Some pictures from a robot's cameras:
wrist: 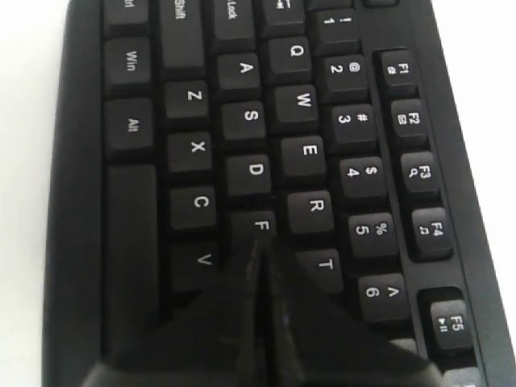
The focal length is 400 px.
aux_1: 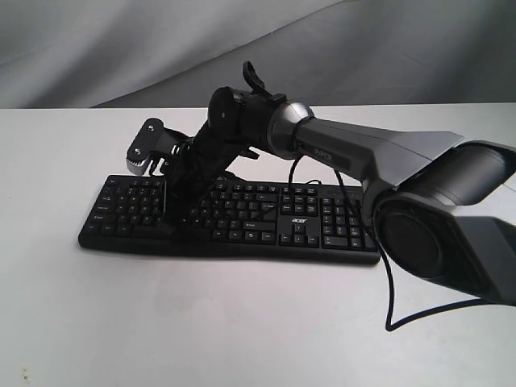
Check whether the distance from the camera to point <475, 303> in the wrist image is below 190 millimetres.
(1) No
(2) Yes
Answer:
(2)
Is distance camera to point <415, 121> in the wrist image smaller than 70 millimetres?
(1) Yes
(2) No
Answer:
(2)
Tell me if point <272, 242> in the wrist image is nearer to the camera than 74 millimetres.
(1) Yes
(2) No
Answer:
(2)
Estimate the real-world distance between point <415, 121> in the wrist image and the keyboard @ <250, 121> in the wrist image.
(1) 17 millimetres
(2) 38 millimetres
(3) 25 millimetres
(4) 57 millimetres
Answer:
(4)
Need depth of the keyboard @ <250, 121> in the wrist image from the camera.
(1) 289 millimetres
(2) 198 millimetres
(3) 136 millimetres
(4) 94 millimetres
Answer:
(3)
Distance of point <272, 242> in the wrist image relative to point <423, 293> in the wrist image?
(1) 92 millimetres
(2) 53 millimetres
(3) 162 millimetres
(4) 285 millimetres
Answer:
(2)
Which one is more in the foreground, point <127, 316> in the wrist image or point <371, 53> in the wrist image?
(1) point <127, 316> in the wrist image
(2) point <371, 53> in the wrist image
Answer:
(1)
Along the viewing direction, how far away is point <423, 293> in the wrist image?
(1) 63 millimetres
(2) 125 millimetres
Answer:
(2)
